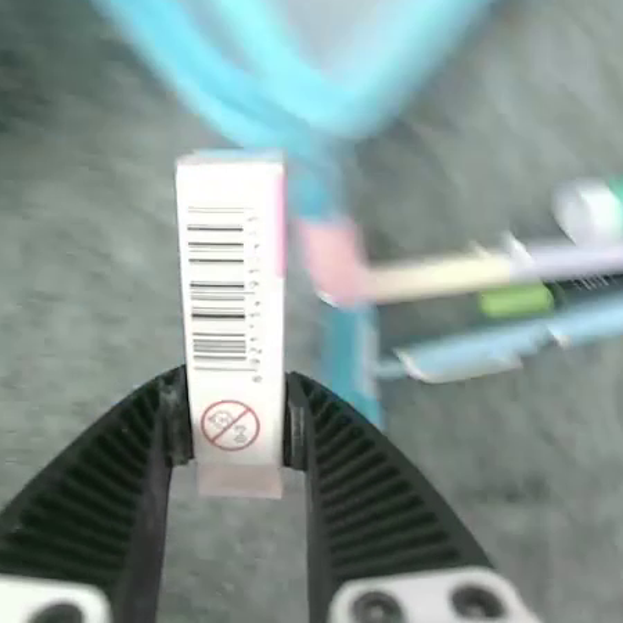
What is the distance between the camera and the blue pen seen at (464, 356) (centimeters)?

24.4cm.

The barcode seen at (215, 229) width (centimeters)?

1.1cm.

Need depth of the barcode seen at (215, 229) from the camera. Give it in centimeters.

10.8cm.

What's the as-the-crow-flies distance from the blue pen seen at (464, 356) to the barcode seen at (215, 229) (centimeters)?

16.4cm.

